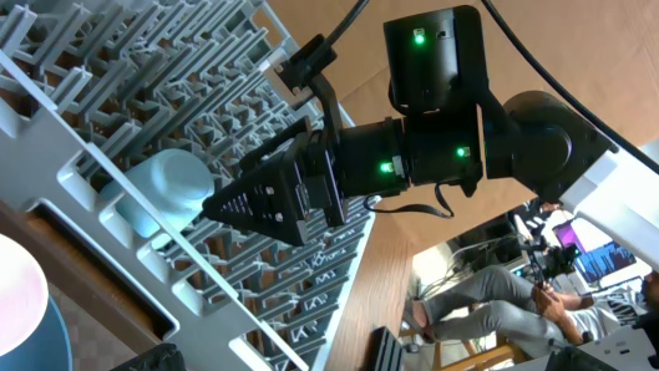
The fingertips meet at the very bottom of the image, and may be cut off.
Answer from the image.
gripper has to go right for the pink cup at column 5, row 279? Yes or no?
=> no
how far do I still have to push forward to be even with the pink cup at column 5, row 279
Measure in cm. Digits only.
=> 11.8
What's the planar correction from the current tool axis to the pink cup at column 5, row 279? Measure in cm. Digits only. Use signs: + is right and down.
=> -20.3, 5.5
